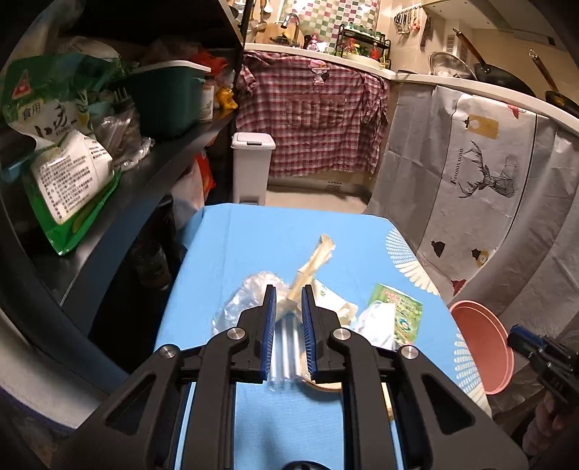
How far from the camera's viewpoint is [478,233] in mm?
496

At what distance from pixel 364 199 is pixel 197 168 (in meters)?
1.071

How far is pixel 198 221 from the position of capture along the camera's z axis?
52.3 centimetres

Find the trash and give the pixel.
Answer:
(318, 300)

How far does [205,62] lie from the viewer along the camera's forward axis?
501mm

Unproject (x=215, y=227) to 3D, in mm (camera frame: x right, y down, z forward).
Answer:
(-147, -16, 424)

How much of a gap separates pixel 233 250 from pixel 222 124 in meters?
0.511

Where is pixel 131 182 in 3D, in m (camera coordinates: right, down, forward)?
(-0.194, -0.065, 0.217)

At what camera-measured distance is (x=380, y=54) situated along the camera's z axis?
3.690ft

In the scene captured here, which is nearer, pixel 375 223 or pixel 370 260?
pixel 370 260

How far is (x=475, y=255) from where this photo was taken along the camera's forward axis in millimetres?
513

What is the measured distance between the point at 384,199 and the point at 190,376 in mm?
1166

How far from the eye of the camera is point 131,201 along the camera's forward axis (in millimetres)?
187

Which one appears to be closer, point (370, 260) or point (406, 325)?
point (406, 325)

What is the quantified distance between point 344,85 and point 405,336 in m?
1.150

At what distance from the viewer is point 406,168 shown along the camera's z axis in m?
0.878

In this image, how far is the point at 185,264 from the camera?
1.095ft

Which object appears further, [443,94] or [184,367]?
[443,94]
